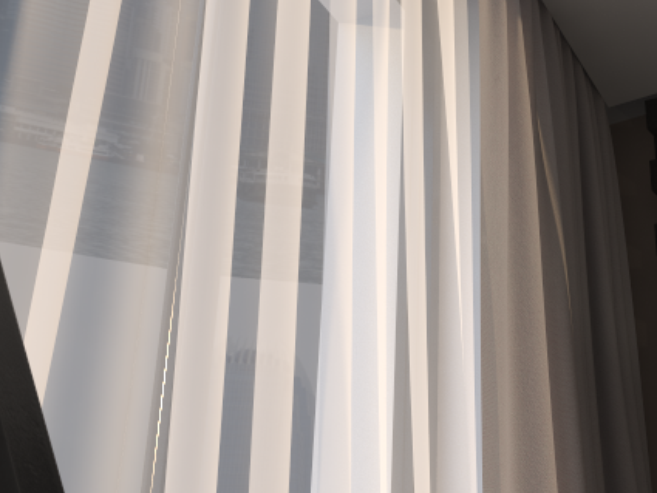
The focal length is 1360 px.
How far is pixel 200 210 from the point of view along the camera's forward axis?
183cm

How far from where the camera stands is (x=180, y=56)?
6.23 feet

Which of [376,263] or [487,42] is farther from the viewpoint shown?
[487,42]

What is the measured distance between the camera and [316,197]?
2.18m

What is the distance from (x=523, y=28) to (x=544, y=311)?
751 millimetres

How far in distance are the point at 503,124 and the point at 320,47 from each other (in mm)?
781

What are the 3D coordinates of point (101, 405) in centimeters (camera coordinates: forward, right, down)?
(161, -24, 17)

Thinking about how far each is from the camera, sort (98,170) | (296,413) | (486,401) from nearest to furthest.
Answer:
1. (98,170)
2. (296,413)
3. (486,401)

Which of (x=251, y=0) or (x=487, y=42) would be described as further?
(x=487, y=42)

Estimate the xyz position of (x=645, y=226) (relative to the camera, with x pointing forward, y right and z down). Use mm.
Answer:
(3793, 885, -49)

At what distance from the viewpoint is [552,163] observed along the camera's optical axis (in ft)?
10.3

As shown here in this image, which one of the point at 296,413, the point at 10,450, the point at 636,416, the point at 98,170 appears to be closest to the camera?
the point at 10,450

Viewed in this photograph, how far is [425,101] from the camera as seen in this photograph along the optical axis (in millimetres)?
2728

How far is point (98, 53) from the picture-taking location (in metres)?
1.66

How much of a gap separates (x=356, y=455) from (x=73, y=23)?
0.86 metres

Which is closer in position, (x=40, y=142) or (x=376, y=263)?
(x=40, y=142)

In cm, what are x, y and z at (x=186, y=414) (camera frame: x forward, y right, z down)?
(172, -16, 20)

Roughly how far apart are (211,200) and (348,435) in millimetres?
440

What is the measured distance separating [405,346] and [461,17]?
0.89 m

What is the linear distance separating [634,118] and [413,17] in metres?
1.50

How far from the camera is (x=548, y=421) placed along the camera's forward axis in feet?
9.14

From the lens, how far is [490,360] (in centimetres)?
271

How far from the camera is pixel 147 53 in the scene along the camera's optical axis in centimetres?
180
